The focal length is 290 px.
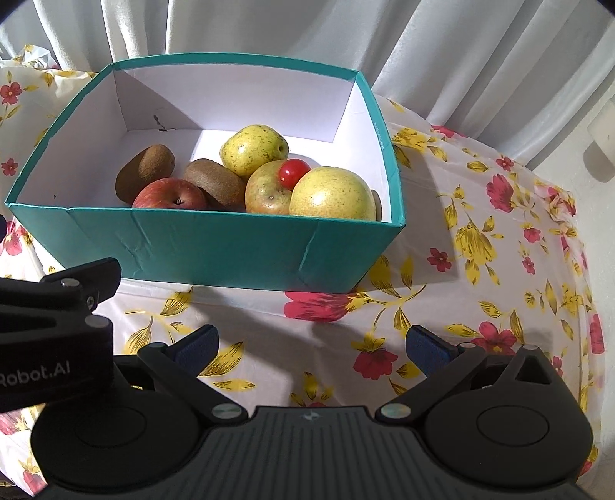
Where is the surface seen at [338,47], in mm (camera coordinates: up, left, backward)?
(321, -42, -348)

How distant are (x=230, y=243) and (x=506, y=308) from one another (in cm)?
31.8

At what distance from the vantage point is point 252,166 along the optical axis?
0.250 metres

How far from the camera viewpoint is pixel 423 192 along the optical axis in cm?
34.0

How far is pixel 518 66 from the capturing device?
0.982 feet

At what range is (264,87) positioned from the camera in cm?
26.8

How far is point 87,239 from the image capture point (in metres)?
0.152

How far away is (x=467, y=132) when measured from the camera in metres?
0.463

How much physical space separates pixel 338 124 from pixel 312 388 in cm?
28.6

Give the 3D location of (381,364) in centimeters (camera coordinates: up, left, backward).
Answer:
(-9.1, -6.0, -23.1)

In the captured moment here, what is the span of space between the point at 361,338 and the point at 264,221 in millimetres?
143

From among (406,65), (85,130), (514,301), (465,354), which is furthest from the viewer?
(406,65)

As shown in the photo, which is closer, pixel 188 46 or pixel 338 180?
pixel 338 180

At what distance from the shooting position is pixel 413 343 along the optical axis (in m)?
0.122

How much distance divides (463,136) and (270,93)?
35.4 centimetres

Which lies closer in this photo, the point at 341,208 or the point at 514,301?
the point at 341,208

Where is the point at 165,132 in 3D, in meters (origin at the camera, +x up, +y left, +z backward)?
(0.160, 0.184, -0.303)

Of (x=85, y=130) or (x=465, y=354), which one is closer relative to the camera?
(x=465, y=354)

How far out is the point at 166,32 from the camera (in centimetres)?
27.7

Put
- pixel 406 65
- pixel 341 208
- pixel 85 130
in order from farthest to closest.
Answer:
1. pixel 406 65
2. pixel 85 130
3. pixel 341 208

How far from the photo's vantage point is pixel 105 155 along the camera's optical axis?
256mm

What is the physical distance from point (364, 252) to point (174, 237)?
12.1cm

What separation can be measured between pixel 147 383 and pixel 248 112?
1.014 ft
